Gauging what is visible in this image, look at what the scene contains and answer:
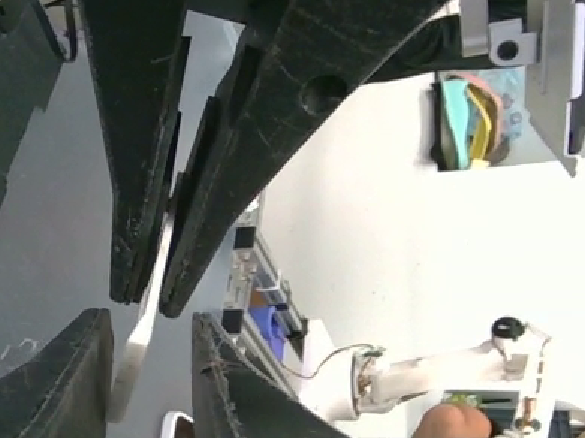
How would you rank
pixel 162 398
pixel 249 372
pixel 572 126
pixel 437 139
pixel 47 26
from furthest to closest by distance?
pixel 437 139 > pixel 572 126 > pixel 162 398 > pixel 47 26 > pixel 249 372

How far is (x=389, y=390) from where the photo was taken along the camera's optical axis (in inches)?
38.94

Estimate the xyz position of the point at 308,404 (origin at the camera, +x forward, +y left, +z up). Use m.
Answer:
(0.969, -0.021, -0.275)

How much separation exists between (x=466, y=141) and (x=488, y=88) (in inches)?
10.96

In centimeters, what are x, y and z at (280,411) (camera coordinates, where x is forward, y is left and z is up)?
(8.7, 0.2, -2.6)

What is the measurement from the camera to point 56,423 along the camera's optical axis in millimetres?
81

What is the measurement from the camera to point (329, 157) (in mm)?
2821

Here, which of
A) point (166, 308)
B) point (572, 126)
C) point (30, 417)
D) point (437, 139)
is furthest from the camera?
point (437, 139)

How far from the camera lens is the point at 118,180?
5.19 inches

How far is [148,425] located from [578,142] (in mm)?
464

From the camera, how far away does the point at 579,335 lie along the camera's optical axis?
2.32m

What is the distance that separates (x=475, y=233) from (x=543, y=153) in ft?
1.88

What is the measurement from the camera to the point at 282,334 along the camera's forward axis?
928 mm

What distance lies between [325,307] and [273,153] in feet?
7.83

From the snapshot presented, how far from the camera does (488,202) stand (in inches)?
103.58

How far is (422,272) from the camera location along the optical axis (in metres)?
2.52

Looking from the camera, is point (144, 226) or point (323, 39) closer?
point (323, 39)

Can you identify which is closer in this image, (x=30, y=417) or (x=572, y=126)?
(x=30, y=417)

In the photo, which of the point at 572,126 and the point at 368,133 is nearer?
the point at 572,126

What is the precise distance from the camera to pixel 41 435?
0.07 metres

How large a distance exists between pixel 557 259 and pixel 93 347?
252.7 cm

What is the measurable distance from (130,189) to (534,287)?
245.7 centimetres

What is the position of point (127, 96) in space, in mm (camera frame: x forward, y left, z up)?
(117, 31, 23)
